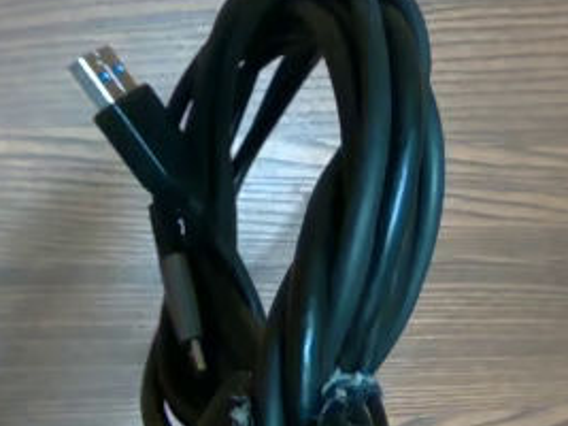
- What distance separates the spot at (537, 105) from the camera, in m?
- About 0.440 m.
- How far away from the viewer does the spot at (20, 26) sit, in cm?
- About 36.6 cm.
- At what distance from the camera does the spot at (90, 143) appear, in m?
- About 0.372 m.
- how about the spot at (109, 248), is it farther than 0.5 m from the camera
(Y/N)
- N.
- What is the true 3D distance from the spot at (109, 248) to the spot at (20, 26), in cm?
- About 12.7 cm.
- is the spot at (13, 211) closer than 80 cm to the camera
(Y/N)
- Y.
